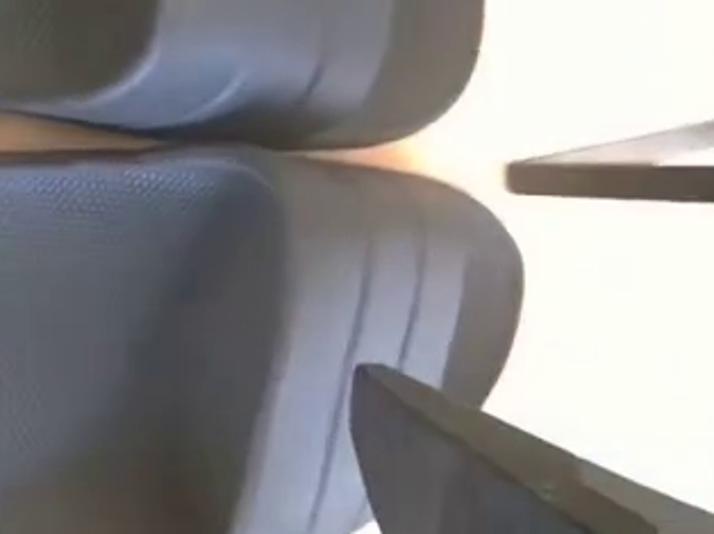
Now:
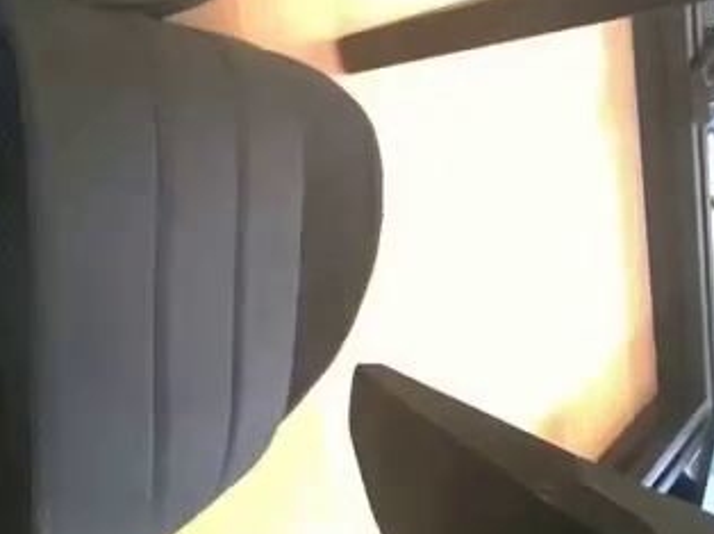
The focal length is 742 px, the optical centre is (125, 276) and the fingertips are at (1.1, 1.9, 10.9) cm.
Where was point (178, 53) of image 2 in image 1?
[384, 206]
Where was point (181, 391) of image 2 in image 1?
[340, 452]
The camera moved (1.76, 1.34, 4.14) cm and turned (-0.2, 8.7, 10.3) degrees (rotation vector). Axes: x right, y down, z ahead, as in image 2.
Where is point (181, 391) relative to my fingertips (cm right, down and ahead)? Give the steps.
In image 1: (340, 452)
Lens distortion: small
Corrected for the turn = (340, 452) rotated by (0.2, -8.7, -10.3) degrees = (249, 413)
Disparity in x = 249 - 181 = 68 px
Pixels from centre = 249 - 125 = 124 px
Depth = (focal length × move right - pixels from centre × move ahead) / disparity = (742 × 1.76 - 124 × 4.14) / 68 = (1305.92 - 513.36) / 68 = 792.56 / 68 = 11.7 cm
Right of the camera = (x - centre x) × depth / focal length = (181 - 125) × 11.7 / 742 = 0.9 cm
Down from the camera = (y - centre y) × depth / focal length = (391 - 276) × 11.7 / 742 = 1.8 cm
From the fingertips = (right, down, depth) - fingertips = (0.9, 1.8, 11.7) - (1.1, 1.9, 10.9) = (-0.2, -0.1, 0.8) cm
If I closed now, would that point be between the fingertips? maybe
